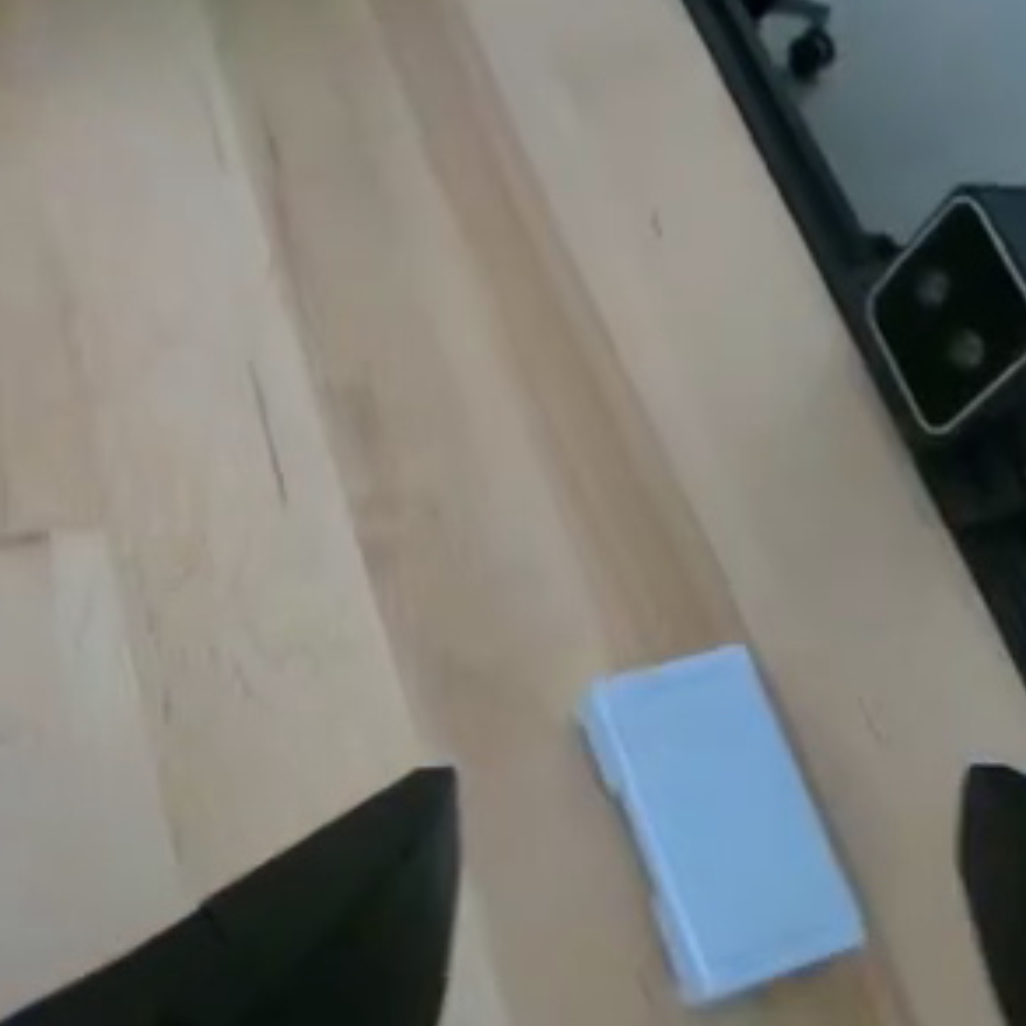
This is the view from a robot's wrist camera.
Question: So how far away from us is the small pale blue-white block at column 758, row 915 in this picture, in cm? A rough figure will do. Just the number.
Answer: 20

